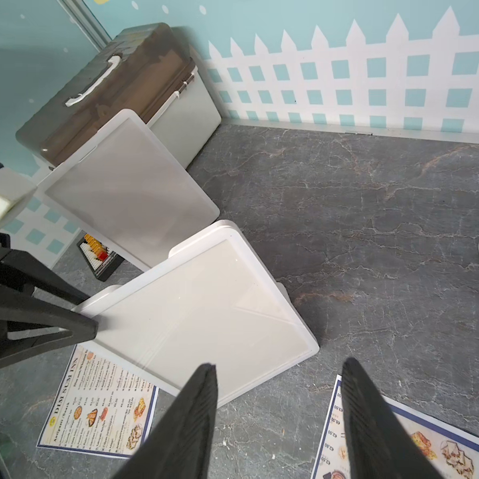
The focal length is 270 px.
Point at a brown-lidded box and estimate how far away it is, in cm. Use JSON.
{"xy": [144, 65], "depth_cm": 50.0}
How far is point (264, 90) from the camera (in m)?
0.583
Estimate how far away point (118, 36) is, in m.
0.559
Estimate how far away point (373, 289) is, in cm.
35.8
